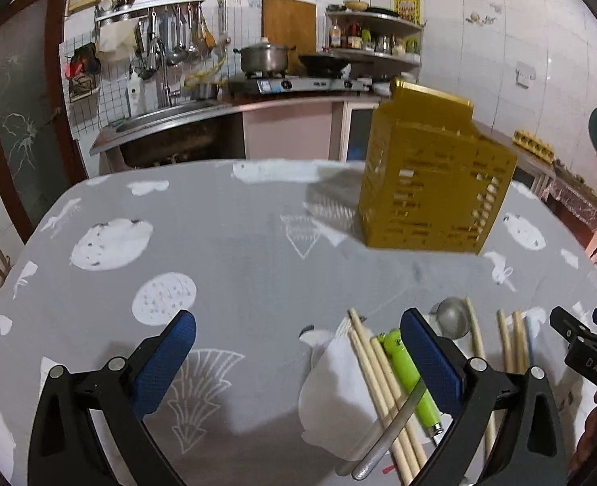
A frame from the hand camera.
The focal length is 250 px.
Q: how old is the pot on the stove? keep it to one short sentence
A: Can't tell the pot's age from a photo.
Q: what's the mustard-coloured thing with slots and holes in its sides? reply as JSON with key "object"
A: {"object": "plastic utensil holder"}
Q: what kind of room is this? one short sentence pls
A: It looks like a kitchen.
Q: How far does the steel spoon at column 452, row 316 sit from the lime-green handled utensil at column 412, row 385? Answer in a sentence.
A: A string stretched from the lime-green handled utensil at column 412, row 385 to the steel spoon at column 452, row 316 would measure 75 mm.
